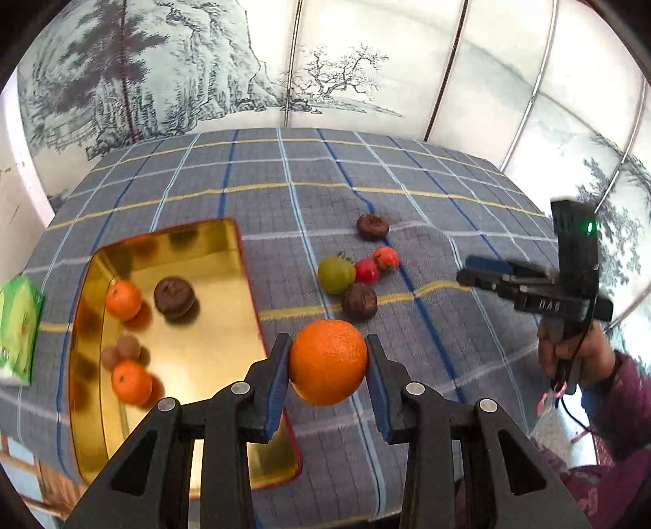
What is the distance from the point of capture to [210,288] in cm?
23.9

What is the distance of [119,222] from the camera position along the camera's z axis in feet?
0.92

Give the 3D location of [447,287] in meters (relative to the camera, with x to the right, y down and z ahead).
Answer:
(0.140, 0.014, 0.267)

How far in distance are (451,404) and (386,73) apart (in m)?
0.85

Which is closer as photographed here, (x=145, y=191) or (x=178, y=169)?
(x=145, y=191)

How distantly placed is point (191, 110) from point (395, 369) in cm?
80.0

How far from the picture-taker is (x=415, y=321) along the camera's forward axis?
251 millimetres

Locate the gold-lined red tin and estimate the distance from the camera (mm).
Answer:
(228, 244), 262 mm

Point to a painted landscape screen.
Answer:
(204, 61)

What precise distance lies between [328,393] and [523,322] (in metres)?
0.33

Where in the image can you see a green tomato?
(336, 275)

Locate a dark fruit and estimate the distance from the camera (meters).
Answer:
(359, 301), 0.227 meters

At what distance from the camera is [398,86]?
60.5 cm

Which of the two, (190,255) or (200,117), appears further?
(200,117)

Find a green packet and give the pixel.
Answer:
(18,322)

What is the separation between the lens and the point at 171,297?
0.20 metres

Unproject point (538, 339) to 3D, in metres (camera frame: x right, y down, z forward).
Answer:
(0.303, 0.092, 0.255)

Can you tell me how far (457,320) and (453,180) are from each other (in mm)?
418

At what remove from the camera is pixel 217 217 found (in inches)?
12.22

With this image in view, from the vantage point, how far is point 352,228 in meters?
0.33

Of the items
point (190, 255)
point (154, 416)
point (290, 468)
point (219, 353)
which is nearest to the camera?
point (154, 416)

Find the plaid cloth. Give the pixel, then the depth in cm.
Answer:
(407, 183), 44.8 cm

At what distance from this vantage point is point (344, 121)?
0.69 metres
